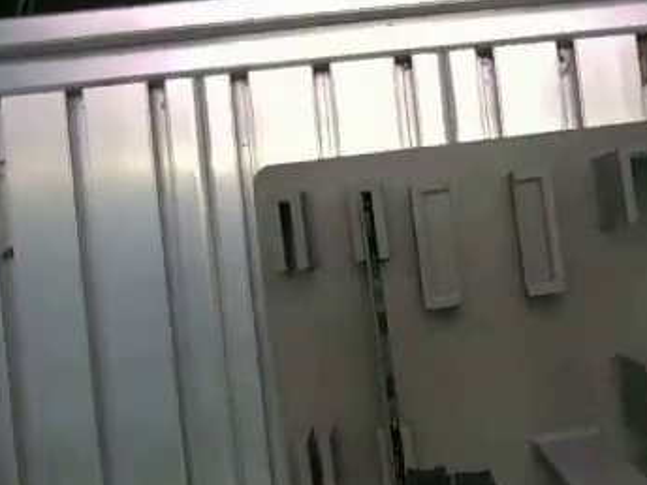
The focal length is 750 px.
- Guess how far the matte grey holder plate @ column 557, row 376 is from the lens.
A. 3.1 inches B. 28.1 inches C. 6.5 inches D. 13.5 inches
- D
- How far away does the surface at column 298, row 297 sit from the point where this was shot?
A. 13.9 inches B. 7.2 inches C. 52.3 inches D. 27.0 inches
- A
- The matte grey holder plate @ column 557, row 376 from the surface at column 503, row 461, distance?
A. 1.9 inches B. 4.5 inches C. 2.9 inches D. 7.0 inches
- A
- How far into the scene is the surface at column 215, row 168, counting from the camera?
A. 7.6 inches B. 14.3 inches C. 4.0 inches D. 27.0 inches
- B
- How much distance separates the camera from the surface at column 503, row 461?
A. 27.1 inches B. 13.6 inches
- B
- Please tell me whether the surface at column 568, row 14 or the surface at column 583, row 465 is farther from the camera.
A. the surface at column 583, row 465 B. the surface at column 568, row 14
- B
- The surface at column 570, row 51 is how far from the camera?
A. 13.9 inches B. 7.5 inches
- A
